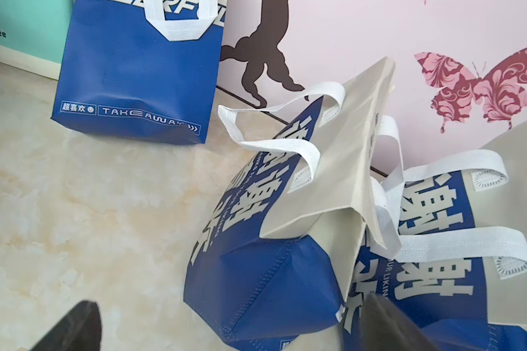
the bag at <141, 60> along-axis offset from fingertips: 35.3 cm
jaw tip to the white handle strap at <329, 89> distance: 25.4 cm
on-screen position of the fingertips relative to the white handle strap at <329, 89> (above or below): below
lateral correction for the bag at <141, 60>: left
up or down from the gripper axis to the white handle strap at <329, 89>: down
